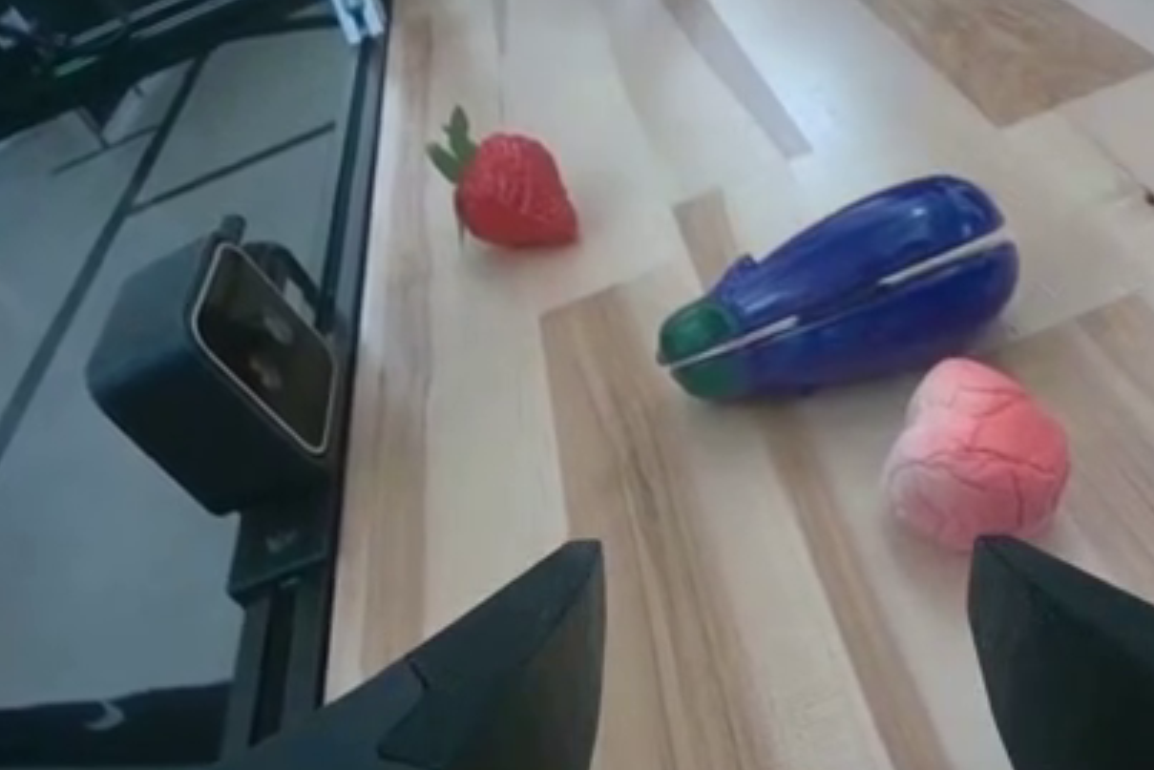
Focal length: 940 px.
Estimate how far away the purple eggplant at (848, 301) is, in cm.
18.5
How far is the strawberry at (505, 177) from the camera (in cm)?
25.9
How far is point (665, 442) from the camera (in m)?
0.199
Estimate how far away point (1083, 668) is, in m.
0.079
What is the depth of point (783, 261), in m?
0.184
